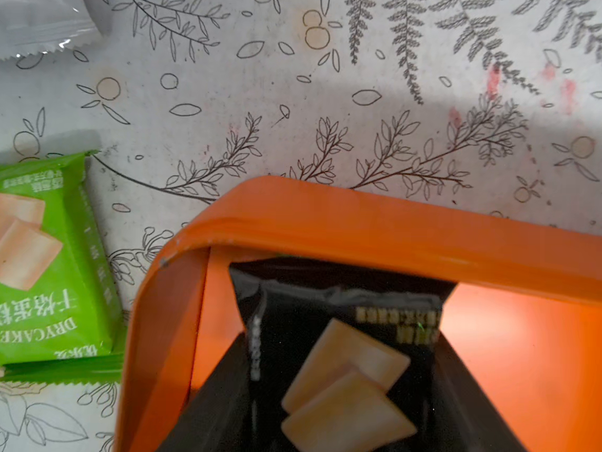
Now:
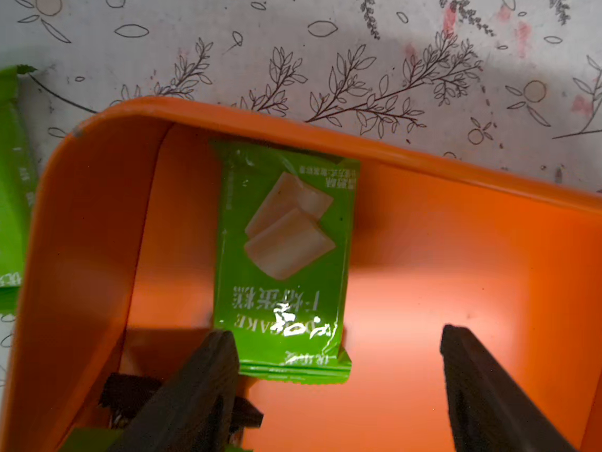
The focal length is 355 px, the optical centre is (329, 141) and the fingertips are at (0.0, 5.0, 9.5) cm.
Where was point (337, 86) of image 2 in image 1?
[382, 152]
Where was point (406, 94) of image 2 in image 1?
[450, 156]
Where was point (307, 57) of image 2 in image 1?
[352, 125]
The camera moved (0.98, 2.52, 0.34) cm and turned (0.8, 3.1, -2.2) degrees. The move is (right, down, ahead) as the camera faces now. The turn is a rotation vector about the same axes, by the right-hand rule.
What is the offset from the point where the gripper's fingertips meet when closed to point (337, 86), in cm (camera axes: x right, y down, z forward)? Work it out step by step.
Same point in image 1: (382, 152)
Lens distortion: small
Corrected for the turn = (382, 152) rotated by (-0.8, -3.1, 2.2) degrees = (362, 159)
Parallax in y = 159 − 86 = 73 px
Pixels from centre = 159 − 141 = 18 px
Depth = (focal length × move down − pixels from centre × move ahead) ÷ parallax = (355 × 2.52 − 18 × 0.34) ÷ 73 = (894.6 − 6.12) ÷ 73 = 888.48 ÷ 73 = 12.2 cm
Right of the camera = (x − centre x) × depth ÷ focal length = (337 − 329) × 12.2 ÷ 355 = 0.3 cm
Down from the camera = (y − centre y) × depth ÷ focal length = (86 − 141) × 12.2 ÷ 355 = -1.9 cm
Offset = (right, down, depth) − fingertips = (0.3, -1.9, 12.2) − (0.0, 5.0, 9.5) = (0.3, -6.9, 2.7) cm
Between the fingers? no
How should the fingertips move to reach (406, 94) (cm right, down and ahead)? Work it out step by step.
Same point in image 1: (450, 156)
Lens distortion: small
Corrected for the turn = (450, 156) rotated by (-0.8, -3.1, 2.2) degrees = (428, 165)
Parallax in y = 165 − 94 = 71 px
Pixels from centre = 165 − 141 = 24 px
Depth = (focal length × move down − pixels from centre × move ahead) ÷ parallax = (355 × 2.52 − 24 × 0.34) ÷ 71 = (894.6 − 8.16) ÷ 71 = 886.44 ÷ 71 = 12.5 cm
Right of the camera ≈ 2.7 cm
Down from the camera ≈ -1.5 cm
Offset = (right, down, depth) − fingertips = (2.7, -1.5, 12.5) − (0.0, 5.0, 9.5) = (2.7, -6.5, 3.0) cm
Between the fingers? no
